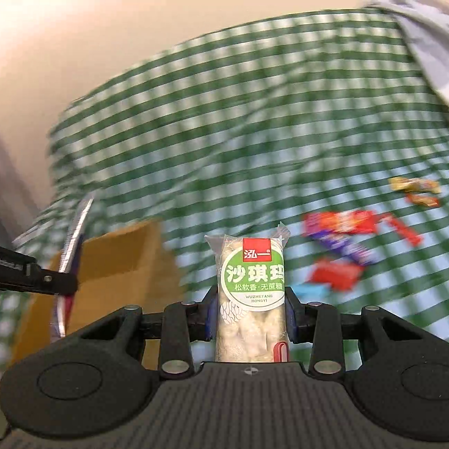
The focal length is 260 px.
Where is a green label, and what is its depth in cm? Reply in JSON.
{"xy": [255, 286], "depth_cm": 12.8}
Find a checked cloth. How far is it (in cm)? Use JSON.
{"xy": [247, 128], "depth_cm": 57.6}
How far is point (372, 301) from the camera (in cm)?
33.7
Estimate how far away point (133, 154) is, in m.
0.647
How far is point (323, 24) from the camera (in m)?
0.520
